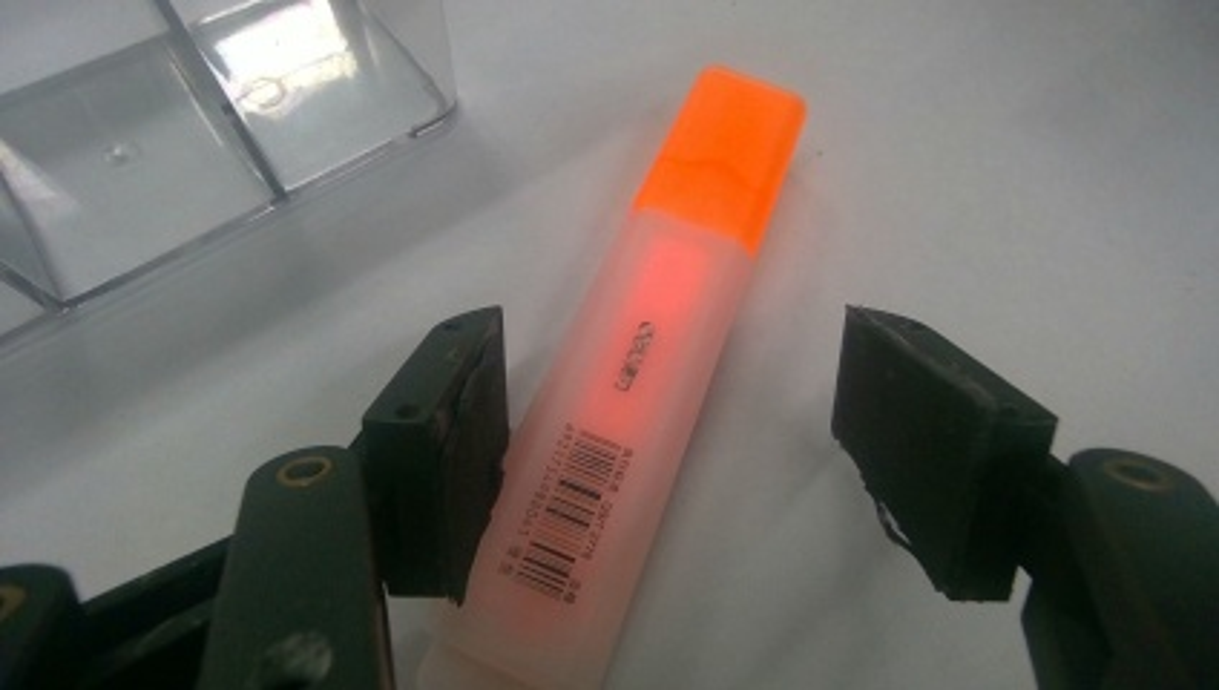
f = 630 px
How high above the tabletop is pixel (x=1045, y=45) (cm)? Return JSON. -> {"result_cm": 0.0}
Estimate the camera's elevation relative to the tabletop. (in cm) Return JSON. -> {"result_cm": 10.3}
